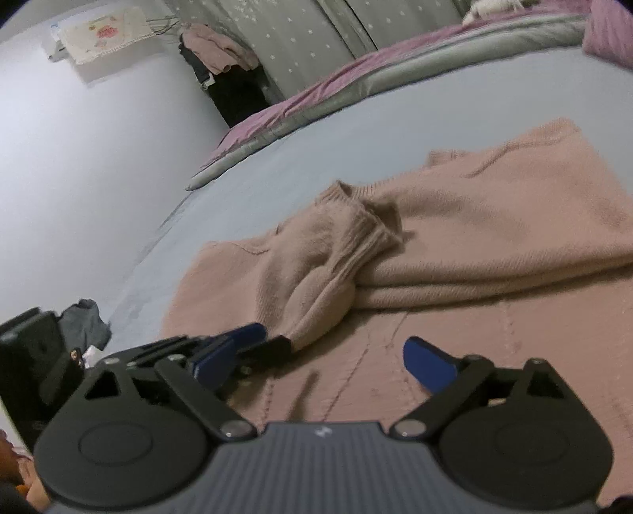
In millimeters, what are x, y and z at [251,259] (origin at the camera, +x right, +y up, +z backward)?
(-83, 14, -335)

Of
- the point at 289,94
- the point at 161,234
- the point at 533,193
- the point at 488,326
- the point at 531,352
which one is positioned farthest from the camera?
the point at 289,94

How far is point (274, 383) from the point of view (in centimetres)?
21.8

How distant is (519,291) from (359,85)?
0.84 meters

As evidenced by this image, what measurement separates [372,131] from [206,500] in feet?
1.99

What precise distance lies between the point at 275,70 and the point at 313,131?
70.05 inches

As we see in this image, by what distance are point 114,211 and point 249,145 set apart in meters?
1.15

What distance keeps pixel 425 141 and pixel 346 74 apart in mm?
600

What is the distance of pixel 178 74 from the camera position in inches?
75.83

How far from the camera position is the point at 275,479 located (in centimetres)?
4.2

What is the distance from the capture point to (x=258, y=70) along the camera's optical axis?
206.8 centimetres

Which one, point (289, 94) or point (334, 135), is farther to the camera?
point (289, 94)

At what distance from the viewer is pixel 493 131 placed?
30.8cm

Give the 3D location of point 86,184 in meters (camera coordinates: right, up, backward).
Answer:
(-1.500, 0.558, -1.360)

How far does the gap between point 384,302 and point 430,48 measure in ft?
2.62

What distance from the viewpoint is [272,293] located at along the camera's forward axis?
244 mm

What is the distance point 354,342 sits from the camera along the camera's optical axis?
205 millimetres

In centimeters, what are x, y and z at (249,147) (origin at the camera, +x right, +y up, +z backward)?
(-29.1, 49.9, -107.9)

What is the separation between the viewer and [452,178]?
25.9 cm

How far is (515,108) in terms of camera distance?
0.32m

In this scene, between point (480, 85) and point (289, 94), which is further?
point (289, 94)

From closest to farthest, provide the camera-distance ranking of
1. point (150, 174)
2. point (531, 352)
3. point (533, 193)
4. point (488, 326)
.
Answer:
point (531, 352) → point (488, 326) → point (533, 193) → point (150, 174)
